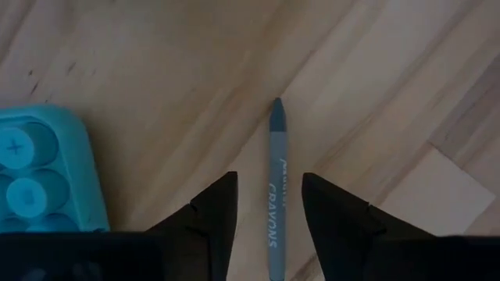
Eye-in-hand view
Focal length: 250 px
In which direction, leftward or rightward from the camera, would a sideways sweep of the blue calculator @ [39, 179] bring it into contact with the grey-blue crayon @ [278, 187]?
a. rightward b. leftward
a
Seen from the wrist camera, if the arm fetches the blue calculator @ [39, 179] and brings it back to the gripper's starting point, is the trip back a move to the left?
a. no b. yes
a
